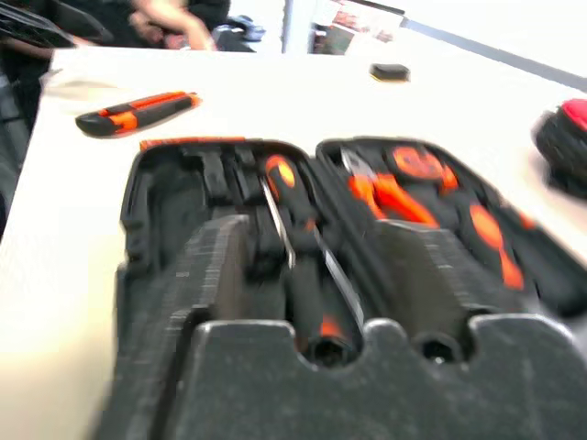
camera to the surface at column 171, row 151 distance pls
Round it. About 30 cm.
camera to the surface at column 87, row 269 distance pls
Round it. About 22 cm.
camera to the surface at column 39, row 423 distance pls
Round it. About 15 cm.
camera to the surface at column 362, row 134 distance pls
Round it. About 44 cm.
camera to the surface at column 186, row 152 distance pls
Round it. About 30 cm.
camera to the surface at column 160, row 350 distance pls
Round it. About 6 cm.
